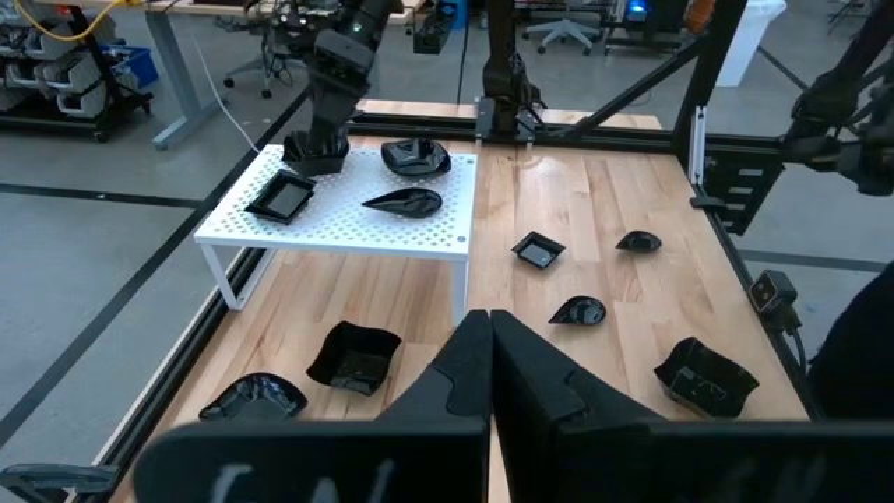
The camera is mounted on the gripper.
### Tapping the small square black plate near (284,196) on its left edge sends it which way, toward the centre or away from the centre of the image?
Toward the centre

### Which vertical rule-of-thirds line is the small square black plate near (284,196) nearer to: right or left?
Left

